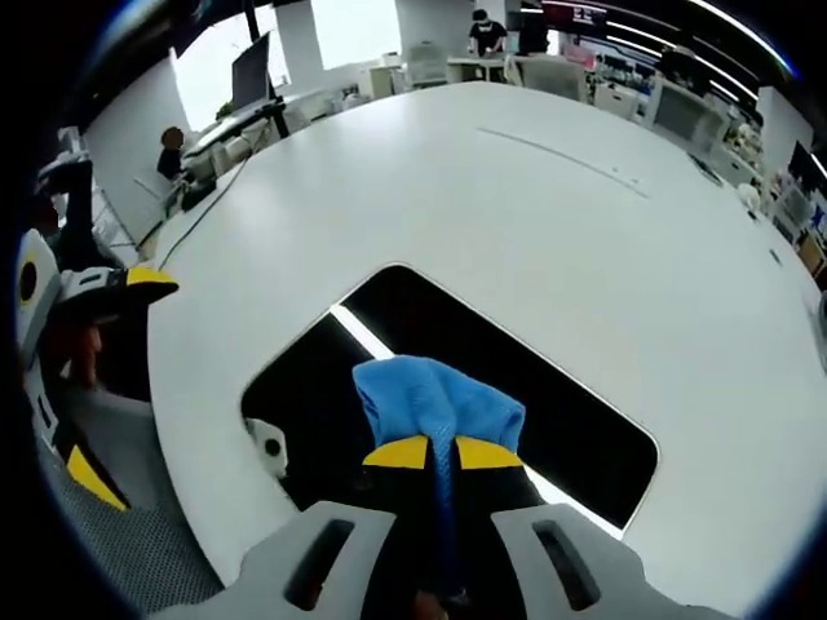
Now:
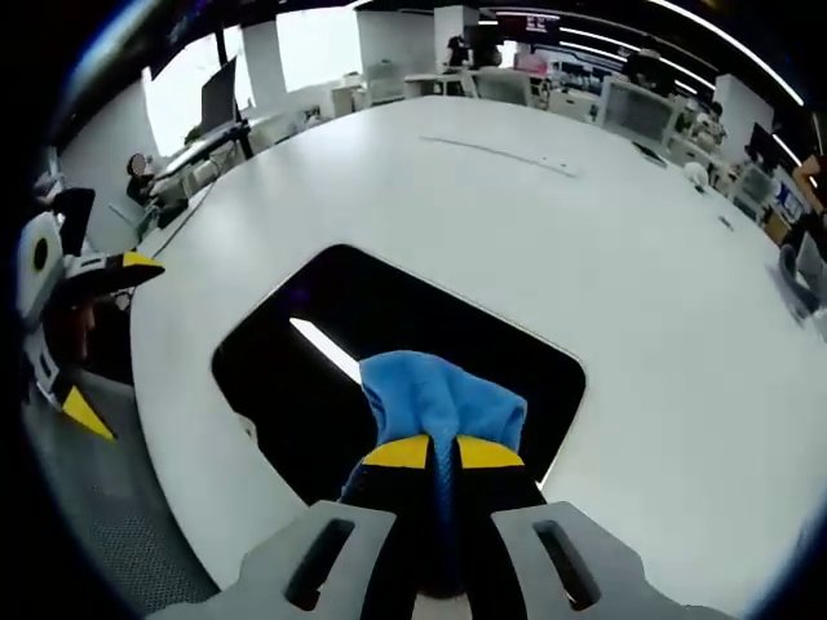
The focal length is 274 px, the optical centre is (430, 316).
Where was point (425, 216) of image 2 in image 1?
[486, 231]
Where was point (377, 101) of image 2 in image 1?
[418, 83]
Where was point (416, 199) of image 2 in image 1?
[475, 207]
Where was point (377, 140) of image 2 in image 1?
[424, 127]
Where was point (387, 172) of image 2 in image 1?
[438, 168]
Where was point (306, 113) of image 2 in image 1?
[344, 91]
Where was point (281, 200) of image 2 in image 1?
[316, 192]
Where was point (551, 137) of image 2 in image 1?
[608, 140]
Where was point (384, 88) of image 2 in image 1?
[424, 70]
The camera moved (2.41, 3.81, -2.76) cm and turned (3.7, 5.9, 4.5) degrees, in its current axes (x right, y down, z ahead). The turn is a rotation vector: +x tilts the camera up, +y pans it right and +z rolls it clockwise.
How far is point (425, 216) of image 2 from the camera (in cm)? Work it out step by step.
Match in image 1: (486, 231)
Lens distortion: small
Without the rotation = (486, 231) rotated by (-3.7, -5.9, -4.5) degrees = (451, 248)
Shift in y = 248 - 216 = 32 px
Pixels from centre = 248 - 316 = -68 px
Depth = (focal length * move down - pixels from centre * move ahead) / shift = (274 * 3.81 - (-68) * (-2.76)) / 32 = (1043.94 - 187.68) / 32 = 856.26 / 32 = 26.8 cm
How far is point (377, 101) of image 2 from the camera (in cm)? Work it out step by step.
Match in image 1: (418, 83)
Lens distortion: too large to triangulate
Estimated depth: about 260.5 cm
